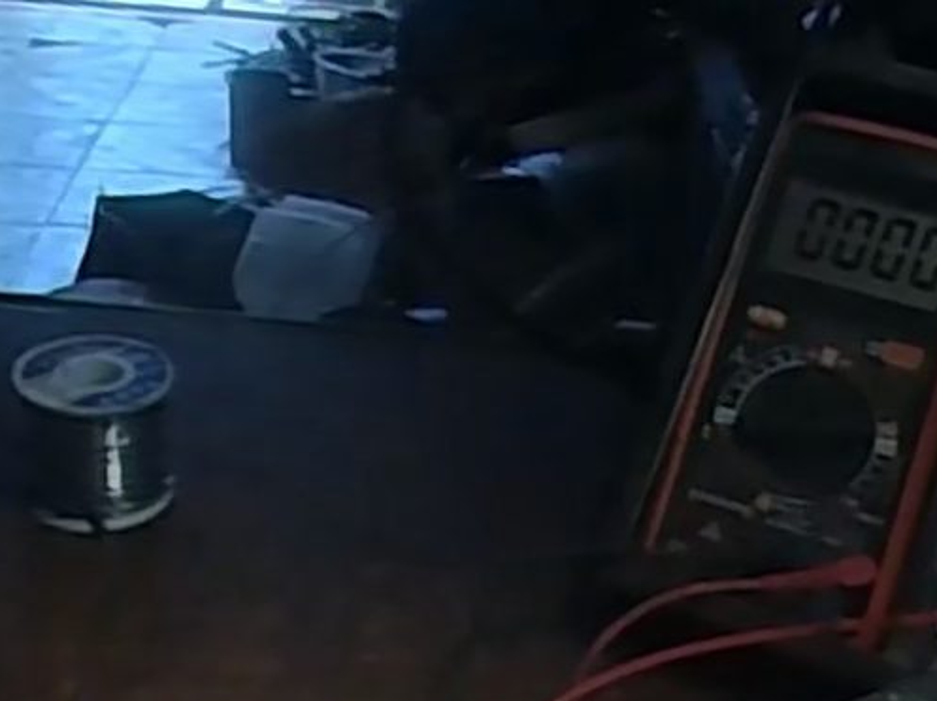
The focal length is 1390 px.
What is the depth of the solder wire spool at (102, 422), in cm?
48.7
